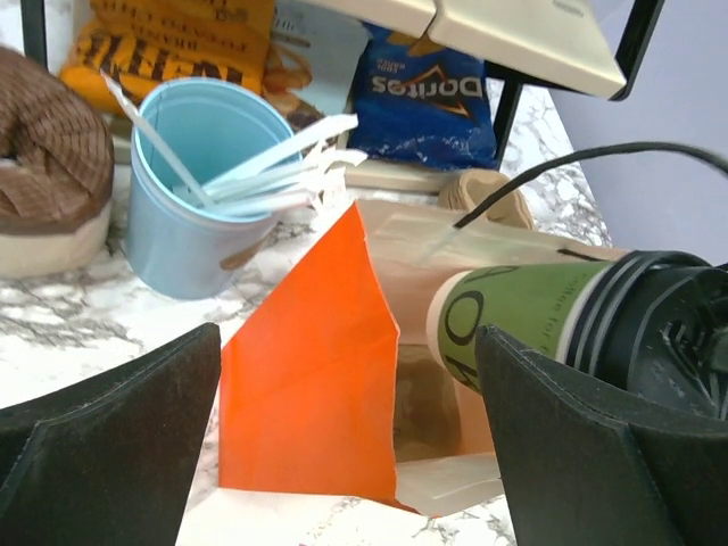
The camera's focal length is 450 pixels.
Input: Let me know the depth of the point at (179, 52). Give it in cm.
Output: 38.5 centimeters
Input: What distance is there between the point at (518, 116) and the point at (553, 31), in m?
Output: 0.370 meters
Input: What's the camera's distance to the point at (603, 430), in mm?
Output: 70 millimeters
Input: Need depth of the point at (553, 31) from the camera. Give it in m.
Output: 0.398 meters
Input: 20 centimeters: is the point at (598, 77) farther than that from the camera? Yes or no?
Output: yes
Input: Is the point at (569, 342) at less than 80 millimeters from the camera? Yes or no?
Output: no
